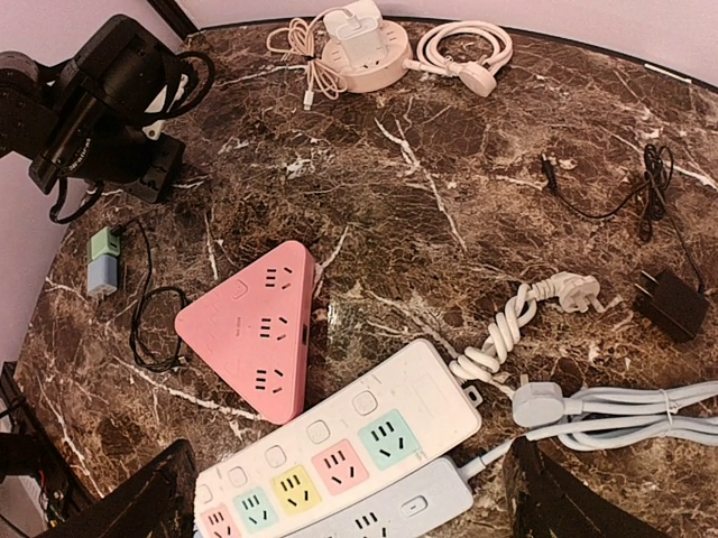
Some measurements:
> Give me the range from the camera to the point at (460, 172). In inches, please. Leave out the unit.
12.9
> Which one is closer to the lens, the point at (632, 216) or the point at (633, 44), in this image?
point at (632, 216)
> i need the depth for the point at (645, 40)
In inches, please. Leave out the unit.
11.4
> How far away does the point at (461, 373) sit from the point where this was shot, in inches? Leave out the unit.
9.9
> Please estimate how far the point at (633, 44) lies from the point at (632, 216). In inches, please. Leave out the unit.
9.3
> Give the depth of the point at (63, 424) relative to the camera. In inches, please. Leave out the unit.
15.5
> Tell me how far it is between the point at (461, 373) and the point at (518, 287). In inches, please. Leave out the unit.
3.3
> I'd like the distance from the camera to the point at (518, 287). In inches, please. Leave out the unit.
10.9
